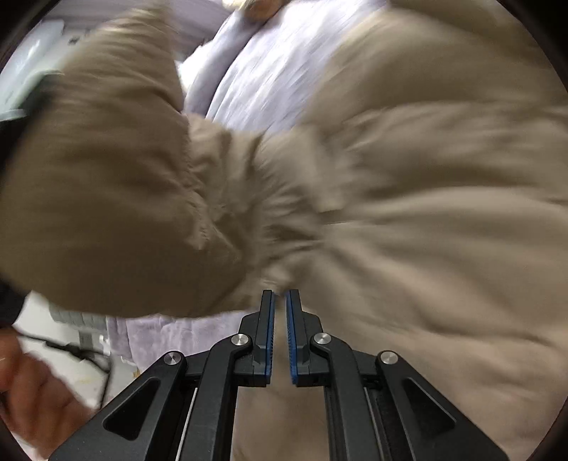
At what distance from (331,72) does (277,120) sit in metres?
0.081

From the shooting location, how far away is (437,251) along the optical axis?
0.090 metres

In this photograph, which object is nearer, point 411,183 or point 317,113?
point 411,183

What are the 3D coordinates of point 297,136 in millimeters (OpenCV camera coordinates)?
(12, -75, 143)

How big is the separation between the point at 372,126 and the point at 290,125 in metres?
0.088

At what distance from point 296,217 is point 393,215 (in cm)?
5.8

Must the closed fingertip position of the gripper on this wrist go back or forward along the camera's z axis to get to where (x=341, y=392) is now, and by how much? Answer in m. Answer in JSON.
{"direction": "back", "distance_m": 0.079}

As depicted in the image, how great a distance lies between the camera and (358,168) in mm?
117

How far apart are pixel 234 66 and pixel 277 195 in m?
0.357

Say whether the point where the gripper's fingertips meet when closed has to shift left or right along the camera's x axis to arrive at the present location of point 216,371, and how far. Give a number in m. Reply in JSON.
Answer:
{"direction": "left", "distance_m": 0.021}

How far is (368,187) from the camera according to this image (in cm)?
11.5

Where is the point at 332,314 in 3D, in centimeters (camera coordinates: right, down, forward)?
(3.1, 4.2, 12.6)

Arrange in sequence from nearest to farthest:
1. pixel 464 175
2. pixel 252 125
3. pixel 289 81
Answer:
1. pixel 464 175
2. pixel 289 81
3. pixel 252 125

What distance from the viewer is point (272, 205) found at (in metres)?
0.147

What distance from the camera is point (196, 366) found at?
68 mm

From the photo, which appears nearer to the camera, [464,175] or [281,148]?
[464,175]

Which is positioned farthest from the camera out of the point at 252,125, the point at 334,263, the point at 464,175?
the point at 252,125

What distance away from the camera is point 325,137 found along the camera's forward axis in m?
0.133

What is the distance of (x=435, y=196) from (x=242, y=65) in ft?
1.235

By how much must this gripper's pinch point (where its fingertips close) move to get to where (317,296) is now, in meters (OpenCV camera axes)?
(0.022, -0.004, 0.004)

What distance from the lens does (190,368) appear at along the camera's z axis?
66mm

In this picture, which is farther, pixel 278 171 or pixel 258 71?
pixel 258 71

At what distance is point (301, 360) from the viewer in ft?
0.228

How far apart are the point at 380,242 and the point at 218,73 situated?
1.679ft

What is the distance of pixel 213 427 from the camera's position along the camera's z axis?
0.127 feet

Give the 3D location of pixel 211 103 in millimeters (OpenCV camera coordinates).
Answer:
(-132, -272, 355)

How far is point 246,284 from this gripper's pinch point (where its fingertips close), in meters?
0.034
